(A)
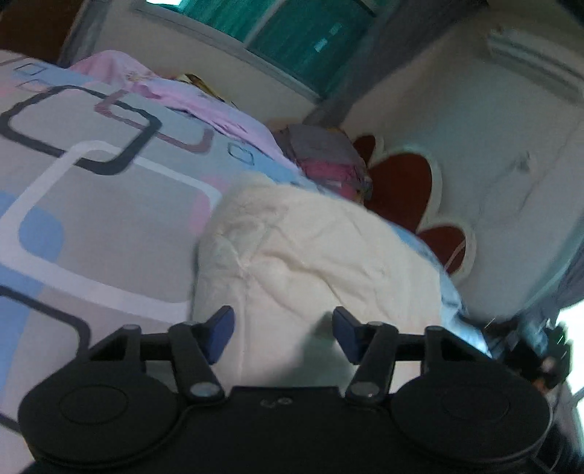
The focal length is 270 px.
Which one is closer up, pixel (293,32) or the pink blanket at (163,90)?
pink blanket at (163,90)
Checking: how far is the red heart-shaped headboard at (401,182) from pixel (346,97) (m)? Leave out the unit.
0.75
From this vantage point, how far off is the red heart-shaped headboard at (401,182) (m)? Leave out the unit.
1.53
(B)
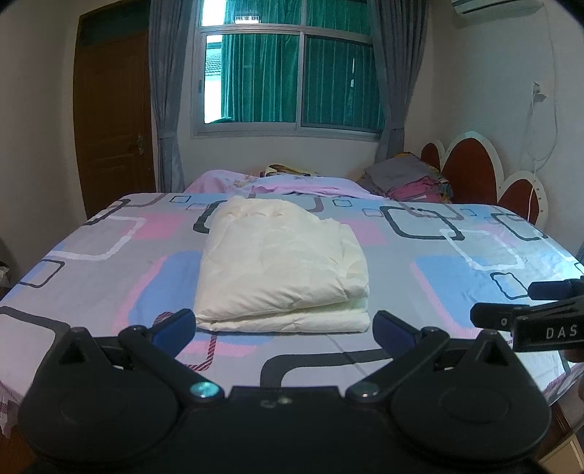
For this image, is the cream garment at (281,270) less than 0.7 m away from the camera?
Yep.
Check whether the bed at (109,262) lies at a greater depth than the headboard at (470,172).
Nope.
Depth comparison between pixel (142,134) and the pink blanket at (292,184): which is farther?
pixel (142,134)
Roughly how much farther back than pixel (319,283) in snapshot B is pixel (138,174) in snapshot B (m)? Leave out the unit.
1.60
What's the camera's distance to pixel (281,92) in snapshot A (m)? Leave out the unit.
1.68
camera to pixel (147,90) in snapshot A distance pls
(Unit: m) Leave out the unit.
0.52
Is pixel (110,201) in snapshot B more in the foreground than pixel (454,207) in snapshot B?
Nope.
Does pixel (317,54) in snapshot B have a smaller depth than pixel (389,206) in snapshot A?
Nope.
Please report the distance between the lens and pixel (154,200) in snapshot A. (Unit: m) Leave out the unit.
0.29
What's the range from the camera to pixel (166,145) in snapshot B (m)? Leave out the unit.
1.85
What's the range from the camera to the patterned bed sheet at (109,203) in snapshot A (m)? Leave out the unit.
0.24
